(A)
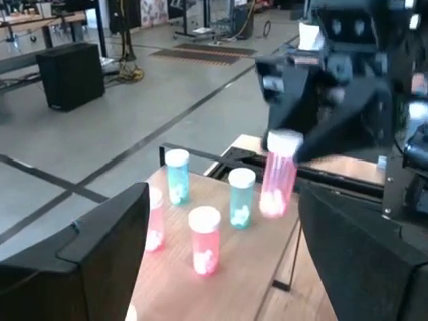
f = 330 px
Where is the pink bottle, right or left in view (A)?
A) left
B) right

B) right

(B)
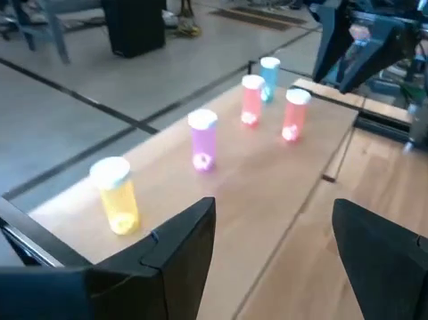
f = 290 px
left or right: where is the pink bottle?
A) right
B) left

A) right

